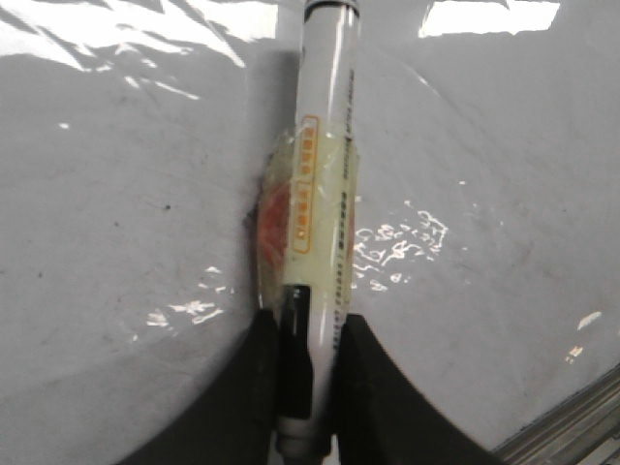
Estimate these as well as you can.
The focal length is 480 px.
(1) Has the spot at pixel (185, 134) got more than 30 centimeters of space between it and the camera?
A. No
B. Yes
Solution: A.
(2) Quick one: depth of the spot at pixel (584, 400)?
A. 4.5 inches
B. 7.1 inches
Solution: B.
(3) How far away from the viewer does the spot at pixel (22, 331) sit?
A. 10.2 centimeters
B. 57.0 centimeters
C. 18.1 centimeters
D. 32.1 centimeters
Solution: A.
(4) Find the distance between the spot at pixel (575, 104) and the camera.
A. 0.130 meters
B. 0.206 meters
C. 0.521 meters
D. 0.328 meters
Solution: B.
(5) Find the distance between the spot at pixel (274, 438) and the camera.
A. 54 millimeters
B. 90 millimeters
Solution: B.
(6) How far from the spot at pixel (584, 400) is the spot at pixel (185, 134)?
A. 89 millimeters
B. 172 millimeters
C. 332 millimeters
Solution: B.
